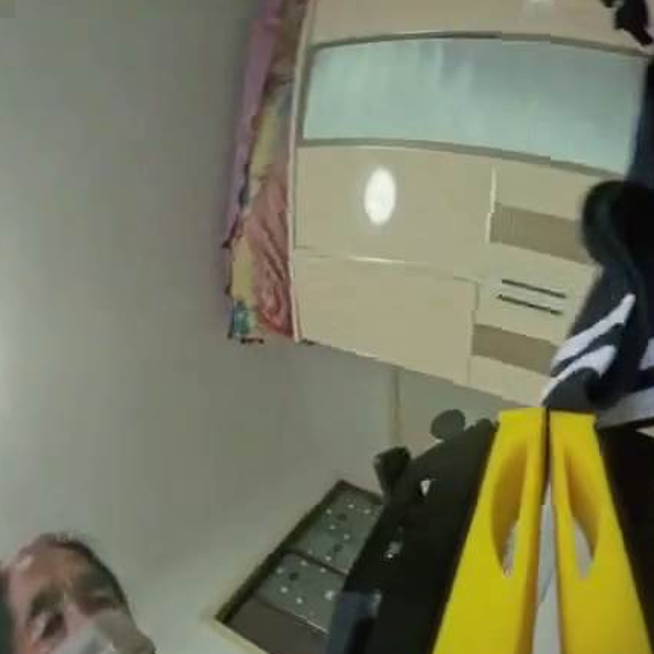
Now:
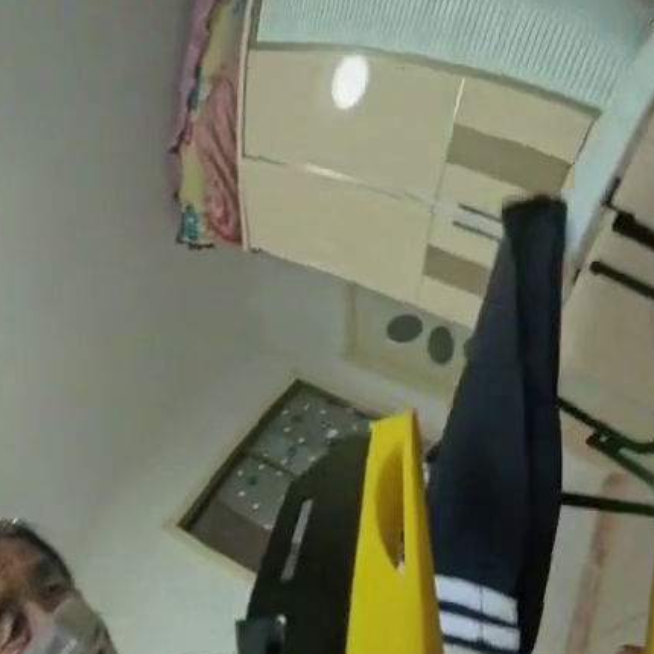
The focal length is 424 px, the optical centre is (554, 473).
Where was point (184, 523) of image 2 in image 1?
[222, 616]
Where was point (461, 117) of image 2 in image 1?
[499, 197]
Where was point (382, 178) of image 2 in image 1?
[428, 261]
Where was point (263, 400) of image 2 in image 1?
[313, 496]
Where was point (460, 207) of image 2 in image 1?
[504, 282]
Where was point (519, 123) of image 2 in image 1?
[551, 198]
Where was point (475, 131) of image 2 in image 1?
[513, 209]
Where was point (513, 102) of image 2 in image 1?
[543, 178]
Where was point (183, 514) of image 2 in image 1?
[221, 606]
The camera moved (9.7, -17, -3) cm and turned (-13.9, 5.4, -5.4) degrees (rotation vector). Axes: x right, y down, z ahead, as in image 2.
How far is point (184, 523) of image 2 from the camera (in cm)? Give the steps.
In image 1: (222, 616)
Lens distortion: too large to triangulate
Depth by eye: about 234.4 cm
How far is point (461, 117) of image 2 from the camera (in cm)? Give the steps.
In image 1: (499, 197)
Lens distortion: too large to triangulate
Depth by eye: about 113.9 cm
